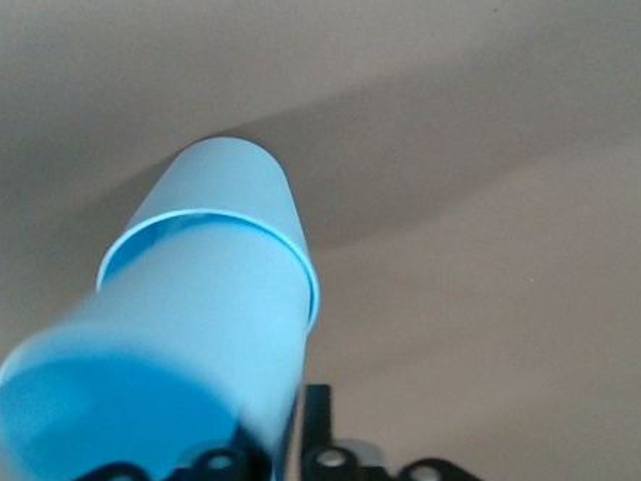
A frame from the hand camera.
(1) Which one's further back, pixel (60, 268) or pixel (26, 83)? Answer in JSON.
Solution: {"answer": "pixel (60, 268)"}
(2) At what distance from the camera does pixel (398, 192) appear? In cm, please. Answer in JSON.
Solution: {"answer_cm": 27.2}
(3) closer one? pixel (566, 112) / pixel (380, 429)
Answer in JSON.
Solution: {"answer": "pixel (566, 112)"}
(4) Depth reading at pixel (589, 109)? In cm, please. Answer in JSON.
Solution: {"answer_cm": 25.2}
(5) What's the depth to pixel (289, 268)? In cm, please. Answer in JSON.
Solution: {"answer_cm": 18.8}
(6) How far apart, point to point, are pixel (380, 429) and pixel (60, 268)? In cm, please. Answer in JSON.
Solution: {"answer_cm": 22.0}
